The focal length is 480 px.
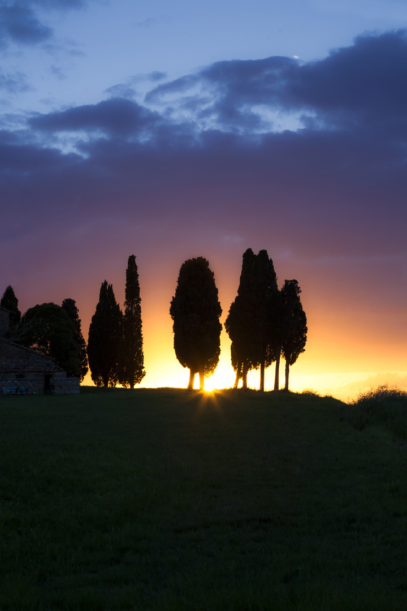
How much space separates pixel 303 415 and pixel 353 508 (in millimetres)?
16857

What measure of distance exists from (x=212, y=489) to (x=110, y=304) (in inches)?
2498

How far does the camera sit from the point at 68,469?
47.5ft

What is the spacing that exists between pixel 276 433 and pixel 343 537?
43.0 ft

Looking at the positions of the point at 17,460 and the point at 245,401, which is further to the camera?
the point at 245,401

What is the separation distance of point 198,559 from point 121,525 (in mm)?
2830

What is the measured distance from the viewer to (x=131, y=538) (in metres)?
9.81

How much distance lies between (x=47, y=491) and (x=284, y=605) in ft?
26.7

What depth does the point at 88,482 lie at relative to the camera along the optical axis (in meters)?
13.4

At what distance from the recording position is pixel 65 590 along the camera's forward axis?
285 inches

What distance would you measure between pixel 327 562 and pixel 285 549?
0.96 meters

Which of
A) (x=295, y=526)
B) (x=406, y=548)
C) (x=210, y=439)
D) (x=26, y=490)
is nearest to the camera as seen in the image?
(x=406, y=548)

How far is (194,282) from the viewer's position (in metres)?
52.9

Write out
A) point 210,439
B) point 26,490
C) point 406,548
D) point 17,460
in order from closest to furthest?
point 406,548 → point 26,490 → point 17,460 → point 210,439

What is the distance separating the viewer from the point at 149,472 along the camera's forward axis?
14.9 m

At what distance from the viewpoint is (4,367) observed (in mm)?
51281

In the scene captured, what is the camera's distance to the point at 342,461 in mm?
16688

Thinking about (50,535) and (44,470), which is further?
(44,470)

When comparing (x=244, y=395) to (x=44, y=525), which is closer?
(x=44, y=525)

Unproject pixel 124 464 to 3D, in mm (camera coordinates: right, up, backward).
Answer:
(-2545, -5099, -15523)

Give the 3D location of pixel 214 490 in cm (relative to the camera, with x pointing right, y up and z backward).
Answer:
(30, -508, -1333)

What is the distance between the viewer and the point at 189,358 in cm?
5078

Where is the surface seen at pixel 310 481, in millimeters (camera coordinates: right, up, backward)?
(3100, -5106, -14094)
